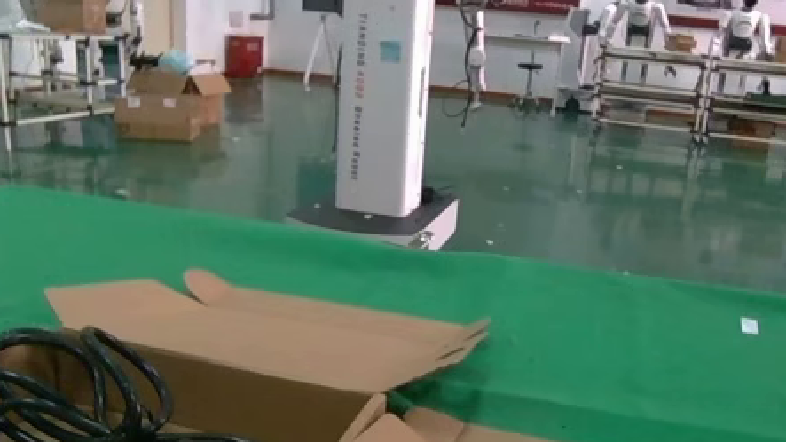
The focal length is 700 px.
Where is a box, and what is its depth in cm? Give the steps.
Pixel: (169, 107)
Endpoints: (118, 103), (222, 107)
Apparent size = √((222 - 118)² + (107 - 103)²) = 104 px
Physical size ≈ 72.0 cm
Distance = focal length · physical size / apparent size = 700 · 72.0 / 104 = 484.6 cm
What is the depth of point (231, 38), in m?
6.742
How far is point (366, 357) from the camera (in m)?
0.521
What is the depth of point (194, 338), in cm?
50.5
